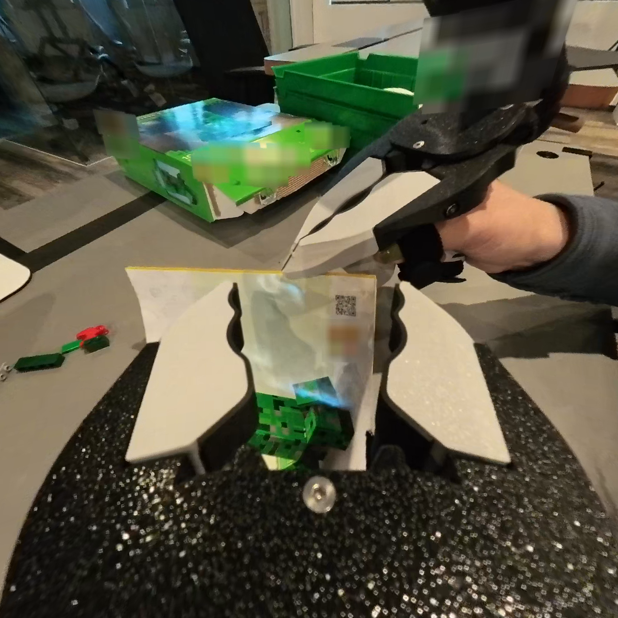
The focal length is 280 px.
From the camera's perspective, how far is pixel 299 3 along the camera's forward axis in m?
3.089

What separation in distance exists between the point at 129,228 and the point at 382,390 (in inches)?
16.81

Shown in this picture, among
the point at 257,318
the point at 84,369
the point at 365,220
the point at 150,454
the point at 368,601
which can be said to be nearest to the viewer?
the point at 368,601

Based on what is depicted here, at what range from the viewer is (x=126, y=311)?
286 millimetres

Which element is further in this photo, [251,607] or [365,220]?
[365,220]

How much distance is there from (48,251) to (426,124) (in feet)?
1.462

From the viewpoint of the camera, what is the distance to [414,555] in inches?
1.71

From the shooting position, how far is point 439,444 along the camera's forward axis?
62 millimetres

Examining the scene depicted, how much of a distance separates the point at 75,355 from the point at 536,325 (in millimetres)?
420

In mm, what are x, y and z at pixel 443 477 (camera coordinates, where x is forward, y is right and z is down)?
(63, 31, 38)

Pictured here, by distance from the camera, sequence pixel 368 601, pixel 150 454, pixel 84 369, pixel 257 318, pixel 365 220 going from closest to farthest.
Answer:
pixel 368 601, pixel 150 454, pixel 365 220, pixel 257 318, pixel 84 369

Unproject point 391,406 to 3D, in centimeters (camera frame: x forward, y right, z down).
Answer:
(7.0, 2.1, 2.4)

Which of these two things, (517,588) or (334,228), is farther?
(334,228)

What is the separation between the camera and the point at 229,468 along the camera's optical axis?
73 millimetres

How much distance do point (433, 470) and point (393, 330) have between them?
0.048 metres

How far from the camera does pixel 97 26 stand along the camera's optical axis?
2.535 meters

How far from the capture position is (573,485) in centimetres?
5.4

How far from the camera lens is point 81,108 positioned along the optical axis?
7.648ft

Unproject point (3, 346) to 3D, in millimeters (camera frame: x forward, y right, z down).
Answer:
(264, -279, 33)

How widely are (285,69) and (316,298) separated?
1.586 feet

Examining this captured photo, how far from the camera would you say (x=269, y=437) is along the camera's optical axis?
16.7cm

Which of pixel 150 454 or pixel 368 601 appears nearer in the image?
pixel 368 601

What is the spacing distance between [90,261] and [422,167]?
37.8 centimetres
